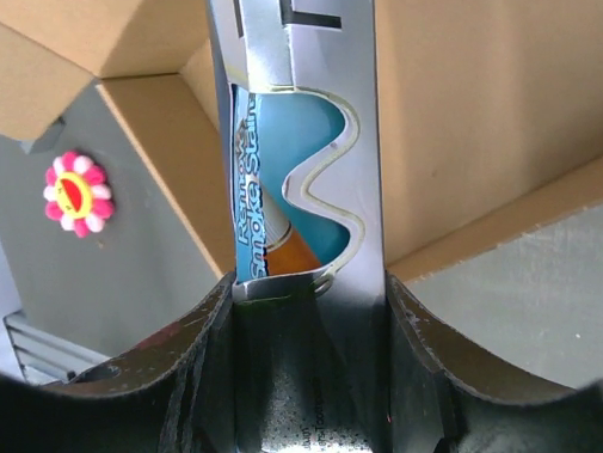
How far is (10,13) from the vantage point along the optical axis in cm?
23.8

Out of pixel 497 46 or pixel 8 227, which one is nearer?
pixel 497 46

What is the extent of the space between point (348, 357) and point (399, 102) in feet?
0.56

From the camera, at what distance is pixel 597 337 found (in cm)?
22.3

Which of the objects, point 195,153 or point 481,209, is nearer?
point 481,209

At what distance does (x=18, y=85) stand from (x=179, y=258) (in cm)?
16.9

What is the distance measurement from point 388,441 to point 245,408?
35 mm

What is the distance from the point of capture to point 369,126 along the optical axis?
0.326 feet

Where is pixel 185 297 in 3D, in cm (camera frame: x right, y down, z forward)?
(-9.6, 5.9, 39.7)

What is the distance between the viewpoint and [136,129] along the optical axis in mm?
273

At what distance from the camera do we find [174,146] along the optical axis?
0.941 feet

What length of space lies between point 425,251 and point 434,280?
0.02 m

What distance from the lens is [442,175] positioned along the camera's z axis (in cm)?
24.0

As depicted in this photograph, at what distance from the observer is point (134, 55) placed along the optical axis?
27.1 cm

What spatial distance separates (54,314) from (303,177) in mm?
534

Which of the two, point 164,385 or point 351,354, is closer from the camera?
point 164,385

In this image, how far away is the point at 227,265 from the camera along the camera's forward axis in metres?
0.27

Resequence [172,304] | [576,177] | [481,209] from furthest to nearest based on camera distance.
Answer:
[172,304] → [481,209] → [576,177]

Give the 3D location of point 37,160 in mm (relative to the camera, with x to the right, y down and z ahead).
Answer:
(-248, -62, 451)

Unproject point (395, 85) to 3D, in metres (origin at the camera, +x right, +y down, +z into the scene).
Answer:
(0.049, -0.073, 0.237)

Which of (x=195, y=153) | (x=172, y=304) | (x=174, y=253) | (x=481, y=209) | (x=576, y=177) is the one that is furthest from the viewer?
(x=172, y=304)

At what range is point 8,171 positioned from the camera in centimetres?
48.8
